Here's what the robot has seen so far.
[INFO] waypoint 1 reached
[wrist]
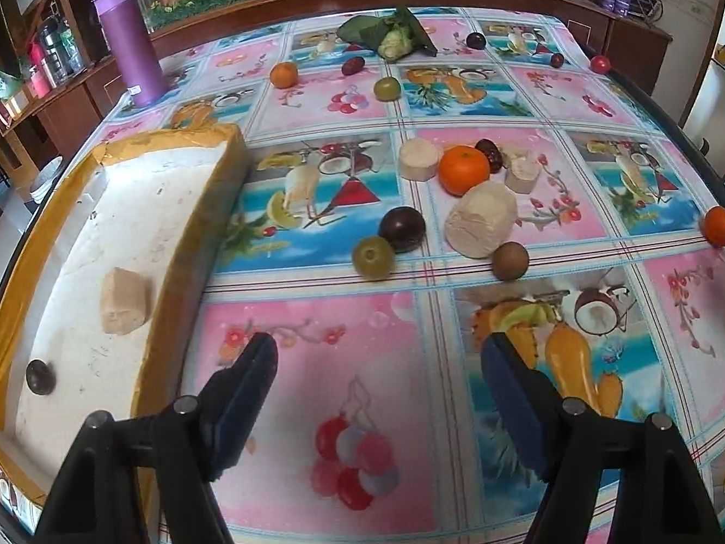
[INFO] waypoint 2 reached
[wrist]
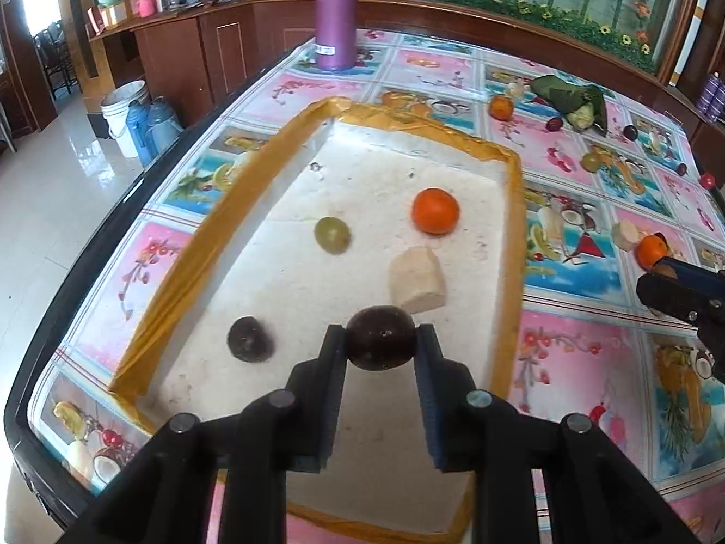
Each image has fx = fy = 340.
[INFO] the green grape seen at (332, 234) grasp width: 2.8 centimeters
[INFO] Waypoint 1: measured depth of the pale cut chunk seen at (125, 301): 15.8 centimeters
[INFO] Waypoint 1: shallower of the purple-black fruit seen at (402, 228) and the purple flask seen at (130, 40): the purple-black fruit
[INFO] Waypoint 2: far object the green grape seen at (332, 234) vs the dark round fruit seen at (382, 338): the green grape
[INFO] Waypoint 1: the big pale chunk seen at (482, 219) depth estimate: 16.8 centimeters
